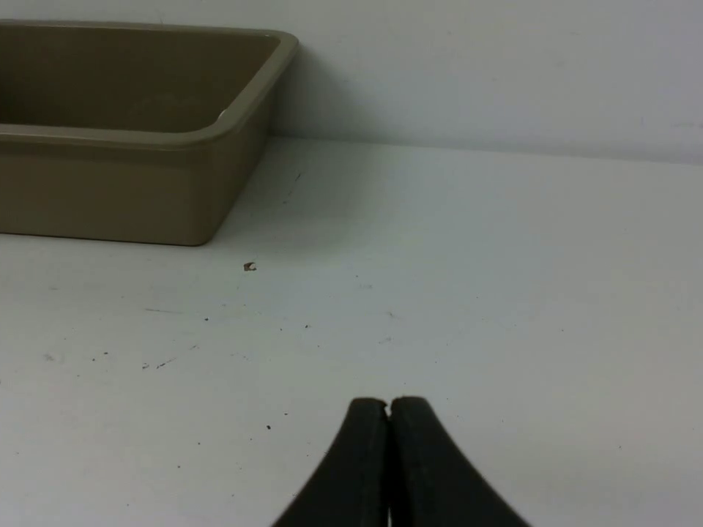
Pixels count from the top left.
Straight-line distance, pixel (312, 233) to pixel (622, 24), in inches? About 11.3in.
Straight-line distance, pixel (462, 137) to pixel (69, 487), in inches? About 16.4in.
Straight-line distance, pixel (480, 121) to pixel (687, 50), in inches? About 6.5in.
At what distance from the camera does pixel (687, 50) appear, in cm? Somewhere near 51.0cm.
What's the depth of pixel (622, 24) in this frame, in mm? Roughly 507mm.
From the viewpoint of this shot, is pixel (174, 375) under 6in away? No
